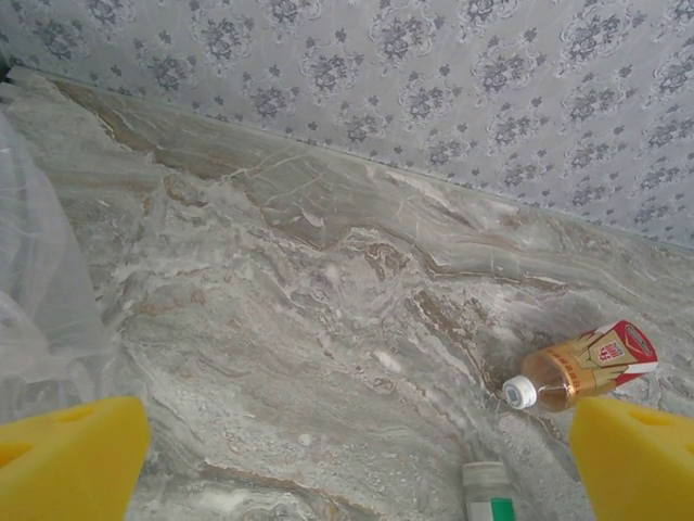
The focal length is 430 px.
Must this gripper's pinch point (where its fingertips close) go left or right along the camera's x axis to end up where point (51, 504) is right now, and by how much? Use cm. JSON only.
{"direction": "left", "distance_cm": 4.9}

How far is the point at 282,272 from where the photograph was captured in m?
0.450

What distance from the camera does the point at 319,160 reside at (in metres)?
0.535

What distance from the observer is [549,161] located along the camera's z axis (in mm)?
559

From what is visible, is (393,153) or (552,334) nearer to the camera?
(552,334)

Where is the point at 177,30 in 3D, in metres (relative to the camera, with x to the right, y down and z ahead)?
(-0.181, -0.238, 0.436)

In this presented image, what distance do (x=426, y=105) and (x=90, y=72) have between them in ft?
1.288

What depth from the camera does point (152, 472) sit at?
13.29 inches

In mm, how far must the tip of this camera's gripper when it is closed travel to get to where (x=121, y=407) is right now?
49

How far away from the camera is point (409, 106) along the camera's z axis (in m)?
0.500

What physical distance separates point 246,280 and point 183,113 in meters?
0.228

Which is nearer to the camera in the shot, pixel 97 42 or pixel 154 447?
pixel 154 447

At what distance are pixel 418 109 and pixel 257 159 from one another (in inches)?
7.85

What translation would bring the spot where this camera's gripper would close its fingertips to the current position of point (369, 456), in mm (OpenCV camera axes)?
(14, 146, 300)

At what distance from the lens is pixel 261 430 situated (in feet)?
1.232

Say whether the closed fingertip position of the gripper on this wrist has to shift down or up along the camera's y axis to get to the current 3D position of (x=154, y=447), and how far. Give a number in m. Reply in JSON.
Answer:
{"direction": "down", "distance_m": 0.118}

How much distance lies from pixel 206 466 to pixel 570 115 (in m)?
0.527

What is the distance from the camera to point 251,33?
0.433 metres

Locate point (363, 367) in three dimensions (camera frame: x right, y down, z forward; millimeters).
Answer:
(12, 107, 430)

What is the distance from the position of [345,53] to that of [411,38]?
7.0 centimetres

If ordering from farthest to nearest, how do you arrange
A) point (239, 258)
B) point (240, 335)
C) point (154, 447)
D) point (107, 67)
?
point (107, 67) > point (239, 258) > point (240, 335) > point (154, 447)

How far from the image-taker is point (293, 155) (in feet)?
1.724

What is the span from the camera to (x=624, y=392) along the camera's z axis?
0.514m

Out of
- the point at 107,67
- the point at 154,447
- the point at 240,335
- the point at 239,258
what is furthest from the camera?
the point at 107,67

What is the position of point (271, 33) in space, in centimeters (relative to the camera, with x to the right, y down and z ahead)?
(-8.2, -23.2, 43.1)

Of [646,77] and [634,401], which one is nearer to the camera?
[646,77]

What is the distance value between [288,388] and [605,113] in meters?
0.464
